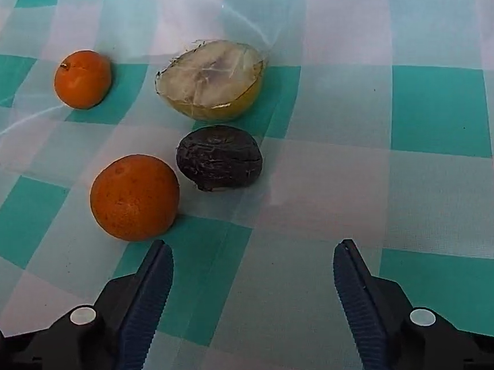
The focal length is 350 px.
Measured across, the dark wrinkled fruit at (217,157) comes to 38 mm.
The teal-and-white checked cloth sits 165 mm from the camera.
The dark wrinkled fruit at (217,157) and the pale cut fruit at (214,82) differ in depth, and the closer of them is the dark wrinkled fruit.
